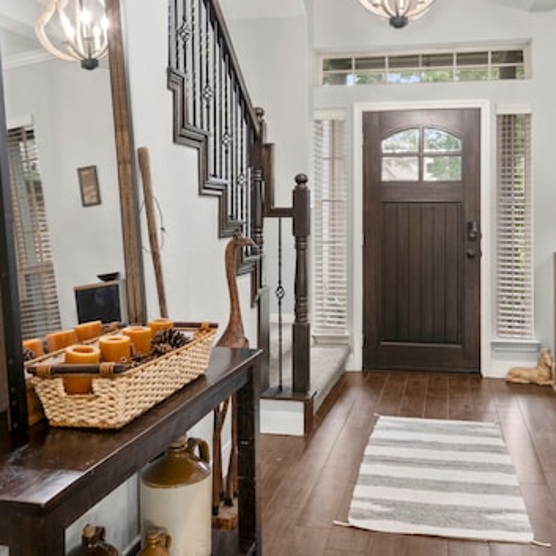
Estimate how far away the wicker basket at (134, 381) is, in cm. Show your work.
Endpoints: (27, 380), (216, 338)
Actual size: about 38.0 cm
Apparent size = sqrt((216 - 27)^2 + (380 - 338)^2) = 194 px
Focal length: about 620 px
Distance from the camera = focal length * actual size / apparent size = 620 * 38.0 / 194 = 121.4 cm
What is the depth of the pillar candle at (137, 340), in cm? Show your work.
Endpoints: (137, 325), (137, 356)
Actual size: about 7.6 cm
Apparent size = 356 - 325 = 31 px
Distance from the camera = focal length * actual size / apparent size = 620 * 7.6 / 31 = 152.0 cm
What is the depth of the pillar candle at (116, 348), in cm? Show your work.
Endpoints: (98, 348), (131, 348)
Actual size: about 7.2 cm
Apparent size = 131 - 98 = 33 px
Distance from the camera = focal length * actual size / apparent size = 620 * 7.2 / 33 = 135.3 cm
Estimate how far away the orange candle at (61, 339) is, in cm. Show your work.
Endpoints: (44, 344), (76, 336)
Actual size: about 7.8 cm
Apparent size = sqrt((76 - 44)^2 + (344 - 336)^2) = 33 px
Distance from the camera = focal length * actual size / apparent size = 620 * 7.8 / 33 = 146.5 cm
